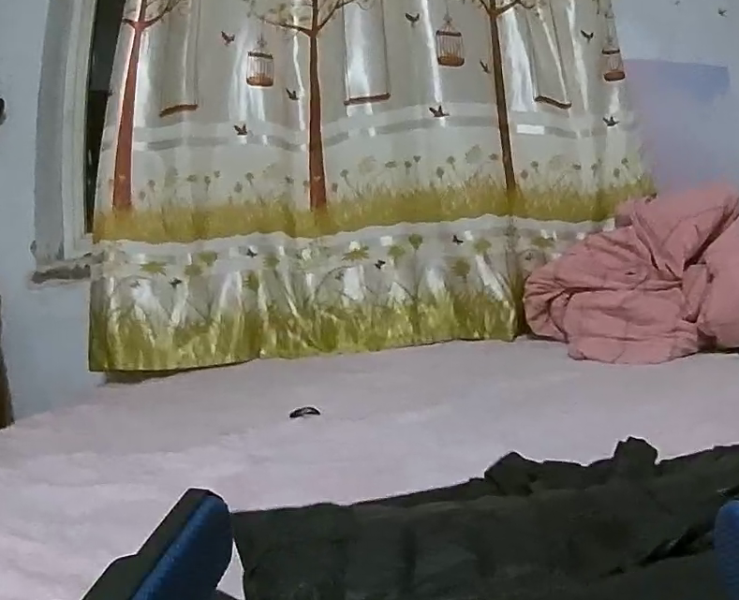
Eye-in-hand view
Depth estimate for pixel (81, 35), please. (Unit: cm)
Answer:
162.1 cm
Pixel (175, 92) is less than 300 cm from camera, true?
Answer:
yes
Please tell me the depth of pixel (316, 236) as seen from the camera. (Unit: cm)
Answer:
147.9 cm
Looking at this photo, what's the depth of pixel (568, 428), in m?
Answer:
0.704 m
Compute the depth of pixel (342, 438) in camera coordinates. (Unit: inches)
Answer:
30.5 in
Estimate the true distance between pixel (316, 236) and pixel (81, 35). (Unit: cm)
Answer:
112.9 cm
